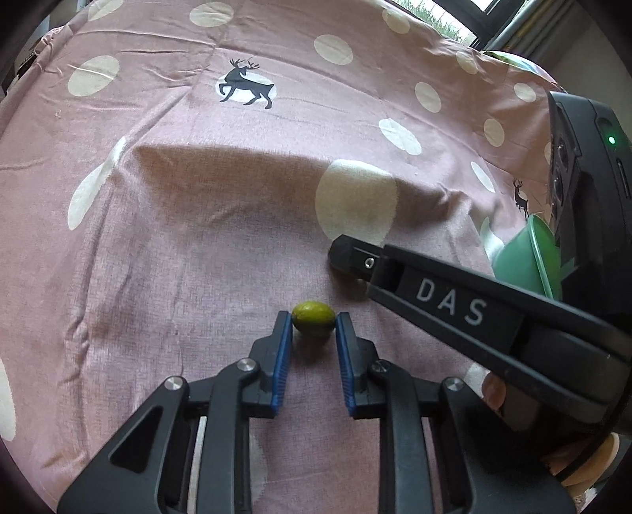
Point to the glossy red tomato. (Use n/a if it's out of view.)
n/a
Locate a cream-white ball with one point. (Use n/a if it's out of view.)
n/a
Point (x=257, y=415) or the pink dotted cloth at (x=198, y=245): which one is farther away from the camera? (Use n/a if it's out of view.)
That's the pink dotted cloth at (x=198, y=245).
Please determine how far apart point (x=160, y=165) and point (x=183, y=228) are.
0.04 m or so.
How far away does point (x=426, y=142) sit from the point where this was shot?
It's roughly 0.29 m from the lens.
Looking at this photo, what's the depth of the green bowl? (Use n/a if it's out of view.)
Close to 0.15 m.
